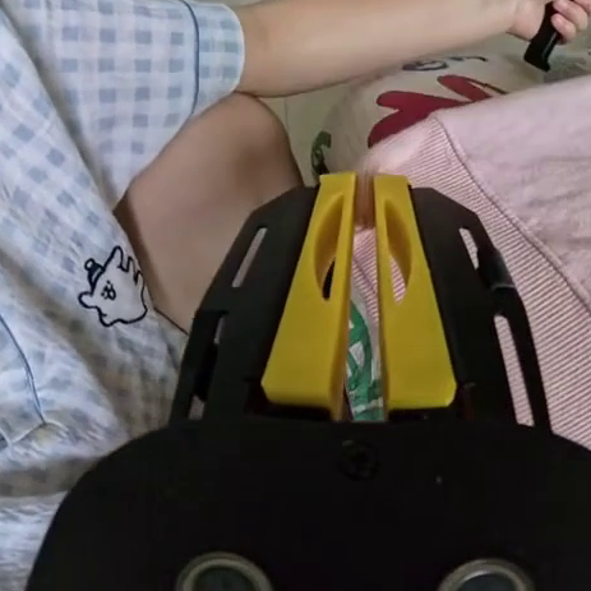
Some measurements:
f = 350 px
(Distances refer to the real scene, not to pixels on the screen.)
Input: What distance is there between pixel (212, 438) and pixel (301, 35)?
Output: Roughly 26.9cm
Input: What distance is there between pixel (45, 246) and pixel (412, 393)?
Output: Roughly 21.8cm
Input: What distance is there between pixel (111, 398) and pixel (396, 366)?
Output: Roughly 23.3cm
